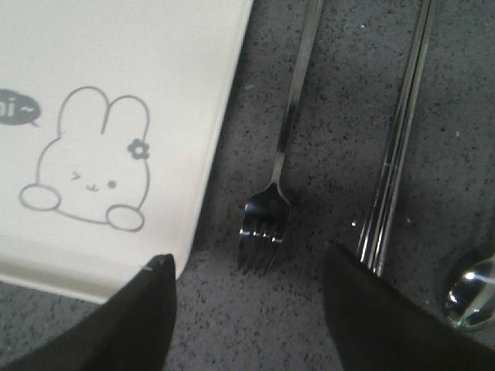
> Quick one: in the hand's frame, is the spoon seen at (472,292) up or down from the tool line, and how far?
Down 69 millimetres
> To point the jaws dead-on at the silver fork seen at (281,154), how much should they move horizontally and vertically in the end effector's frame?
Right 17 millimetres, then up 7 millimetres
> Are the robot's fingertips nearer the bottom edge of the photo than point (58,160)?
Yes
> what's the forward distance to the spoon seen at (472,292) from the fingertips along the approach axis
86 millimetres
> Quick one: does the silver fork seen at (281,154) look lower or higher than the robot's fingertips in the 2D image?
Higher
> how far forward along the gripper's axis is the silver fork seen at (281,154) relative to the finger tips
108 millimetres
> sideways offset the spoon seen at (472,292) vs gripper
Right 126 millimetres
